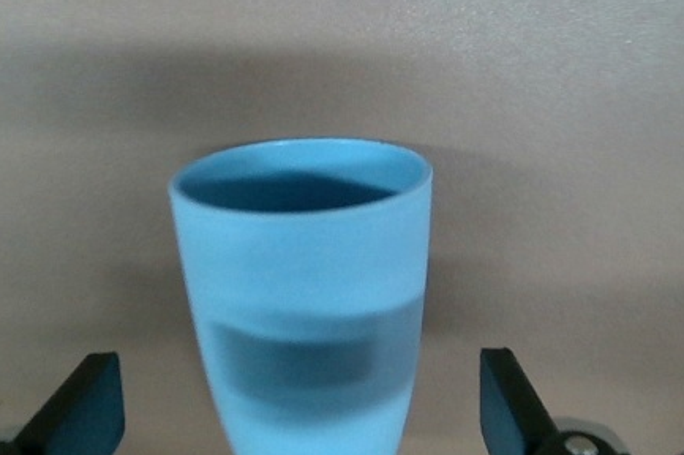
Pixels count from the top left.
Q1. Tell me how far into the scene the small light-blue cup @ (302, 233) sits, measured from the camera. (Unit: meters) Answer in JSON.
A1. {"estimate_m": 0.161}

